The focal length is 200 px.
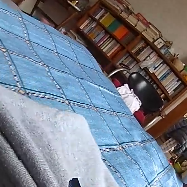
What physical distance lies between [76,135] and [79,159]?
0.098ft

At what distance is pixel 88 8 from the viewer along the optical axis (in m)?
2.815

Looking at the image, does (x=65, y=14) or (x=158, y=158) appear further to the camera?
(x=65, y=14)

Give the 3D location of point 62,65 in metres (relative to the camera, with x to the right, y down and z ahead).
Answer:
(-0.094, -0.088, 0.616)

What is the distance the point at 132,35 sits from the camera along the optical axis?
2.451 meters

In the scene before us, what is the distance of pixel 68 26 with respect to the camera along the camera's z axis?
2.760 metres

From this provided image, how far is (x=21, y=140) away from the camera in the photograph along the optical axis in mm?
99

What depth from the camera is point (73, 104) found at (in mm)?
453

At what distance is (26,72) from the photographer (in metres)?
0.388

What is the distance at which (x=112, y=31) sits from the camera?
2.573m

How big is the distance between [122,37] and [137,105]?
1205mm

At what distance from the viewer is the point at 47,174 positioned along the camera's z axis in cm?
9.6

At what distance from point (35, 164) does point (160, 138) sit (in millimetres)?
4251

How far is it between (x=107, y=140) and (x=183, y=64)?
2058 millimetres

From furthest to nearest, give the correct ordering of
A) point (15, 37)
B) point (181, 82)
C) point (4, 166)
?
point (181, 82), point (15, 37), point (4, 166)

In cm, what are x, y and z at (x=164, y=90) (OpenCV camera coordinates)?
(81.0, -6.1, 214.3)

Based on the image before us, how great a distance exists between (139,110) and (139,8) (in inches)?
62.37

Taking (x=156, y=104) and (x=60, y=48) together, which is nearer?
(x=60, y=48)

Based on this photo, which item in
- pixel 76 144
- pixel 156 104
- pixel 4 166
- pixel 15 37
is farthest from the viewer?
pixel 156 104

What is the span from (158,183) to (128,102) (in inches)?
44.04

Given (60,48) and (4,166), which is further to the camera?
(60,48)

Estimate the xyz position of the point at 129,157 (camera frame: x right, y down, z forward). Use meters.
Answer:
(0.094, 0.151, 0.468)

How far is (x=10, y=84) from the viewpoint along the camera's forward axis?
30.9 centimetres
